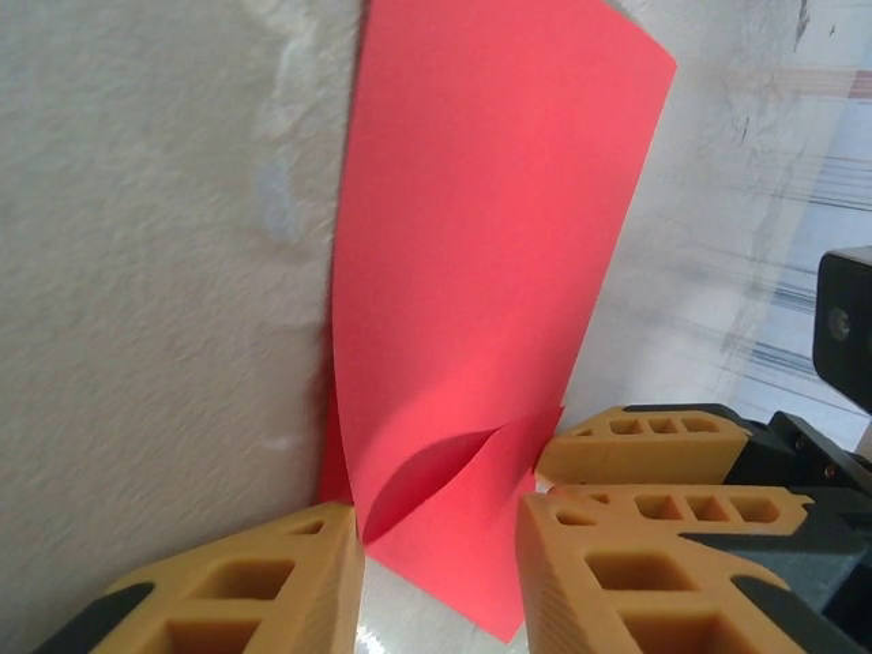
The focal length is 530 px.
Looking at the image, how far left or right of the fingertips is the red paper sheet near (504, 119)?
For the red paper sheet near (504, 119): 0.013 metres to the right.
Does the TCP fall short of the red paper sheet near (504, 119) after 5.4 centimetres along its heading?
No
